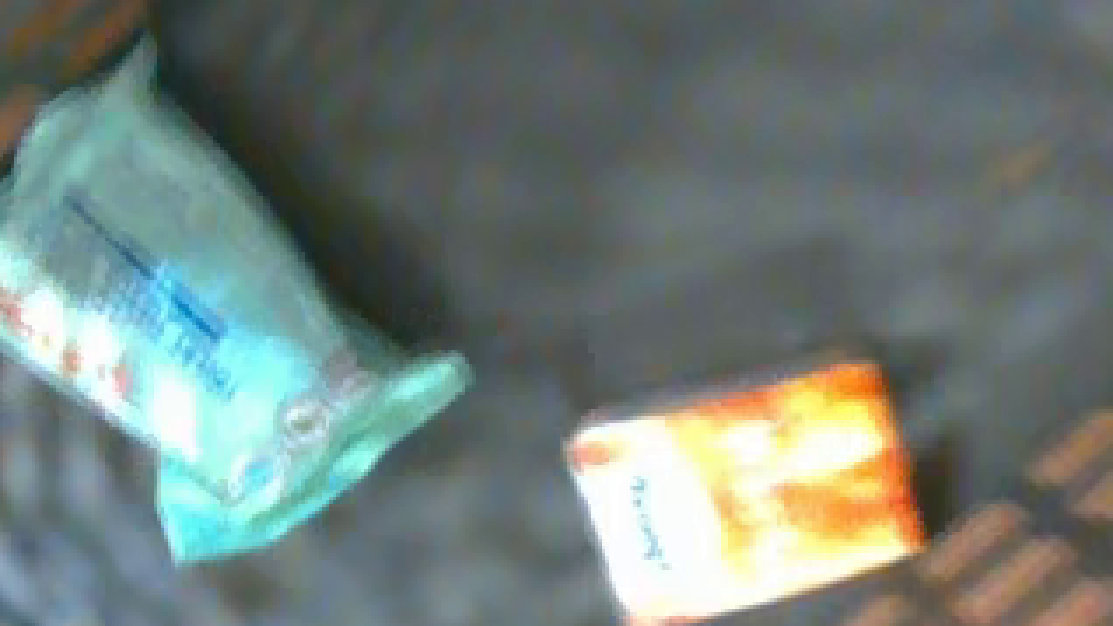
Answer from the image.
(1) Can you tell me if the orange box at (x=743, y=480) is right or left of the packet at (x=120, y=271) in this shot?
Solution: Right
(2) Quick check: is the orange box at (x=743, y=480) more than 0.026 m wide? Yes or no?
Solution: Yes
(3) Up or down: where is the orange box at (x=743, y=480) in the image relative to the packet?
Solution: Down
